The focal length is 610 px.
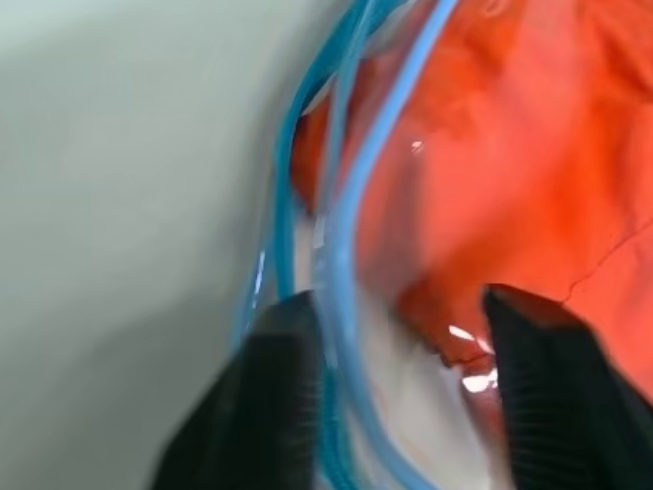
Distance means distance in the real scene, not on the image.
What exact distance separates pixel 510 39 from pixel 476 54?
11mm

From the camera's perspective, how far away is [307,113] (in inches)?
4.99

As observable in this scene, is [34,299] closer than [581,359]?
No

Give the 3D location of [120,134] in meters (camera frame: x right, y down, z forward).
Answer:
(-0.040, -0.022, 0.123)

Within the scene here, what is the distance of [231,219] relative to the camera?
0.124 m

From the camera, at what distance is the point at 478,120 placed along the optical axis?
0.396 feet

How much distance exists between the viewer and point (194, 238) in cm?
12.1

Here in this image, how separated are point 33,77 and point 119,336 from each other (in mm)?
52

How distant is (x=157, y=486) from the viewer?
0.214ft

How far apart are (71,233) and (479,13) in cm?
9.4

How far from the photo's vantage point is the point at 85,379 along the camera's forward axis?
10.7 cm

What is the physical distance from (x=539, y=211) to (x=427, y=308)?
34 mm

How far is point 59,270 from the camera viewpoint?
11.1 cm

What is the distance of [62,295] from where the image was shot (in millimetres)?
110

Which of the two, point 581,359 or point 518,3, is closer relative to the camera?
point 581,359

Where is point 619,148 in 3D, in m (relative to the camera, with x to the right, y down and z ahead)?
(0.068, -0.023, 0.136)

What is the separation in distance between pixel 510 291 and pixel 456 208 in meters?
0.027

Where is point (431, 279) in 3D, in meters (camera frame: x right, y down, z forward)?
(0.020, 0.007, 0.114)

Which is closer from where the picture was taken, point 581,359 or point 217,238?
point 581,359

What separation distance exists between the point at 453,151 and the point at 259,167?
41mm

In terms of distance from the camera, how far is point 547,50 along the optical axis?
13.4cm
